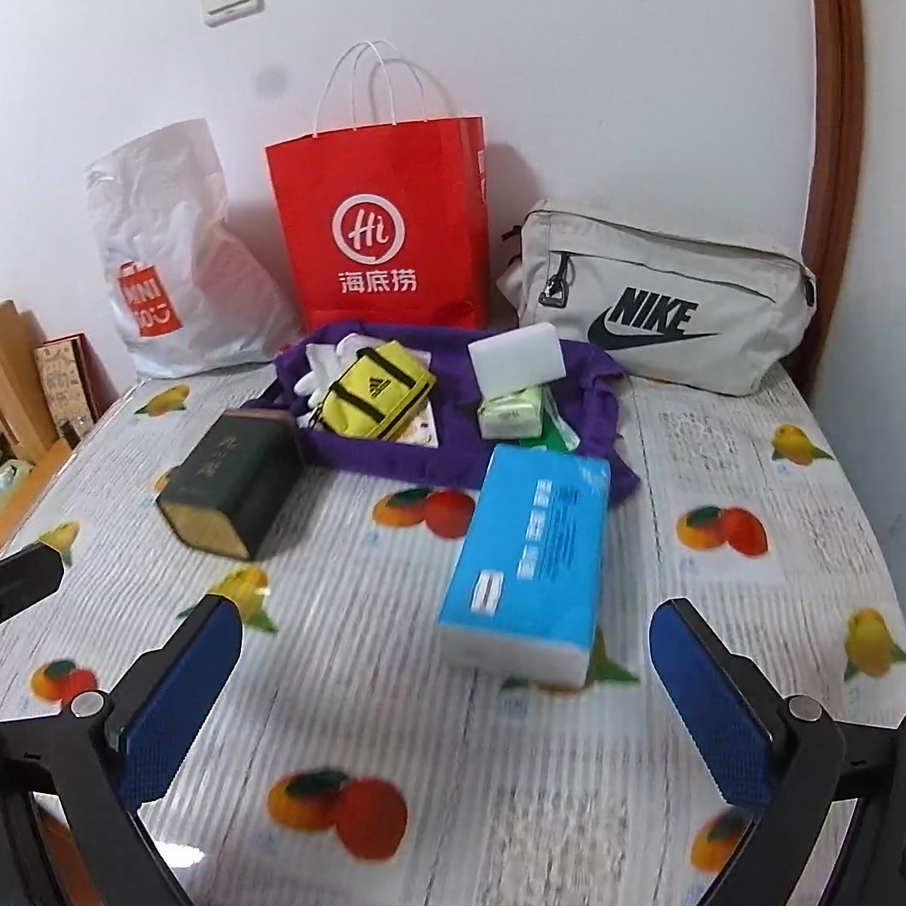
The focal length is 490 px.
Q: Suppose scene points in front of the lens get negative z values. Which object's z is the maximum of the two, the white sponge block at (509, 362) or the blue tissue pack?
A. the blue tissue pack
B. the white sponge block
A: A. the blue tissue pack
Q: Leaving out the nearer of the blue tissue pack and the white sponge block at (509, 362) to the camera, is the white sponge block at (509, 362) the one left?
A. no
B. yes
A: B. yes
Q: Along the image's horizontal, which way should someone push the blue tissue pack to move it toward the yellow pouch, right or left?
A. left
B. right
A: A. left
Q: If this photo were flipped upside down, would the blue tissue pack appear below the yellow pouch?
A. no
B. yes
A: A. no
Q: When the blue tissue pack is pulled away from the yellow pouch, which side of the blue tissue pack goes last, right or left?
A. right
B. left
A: B. left
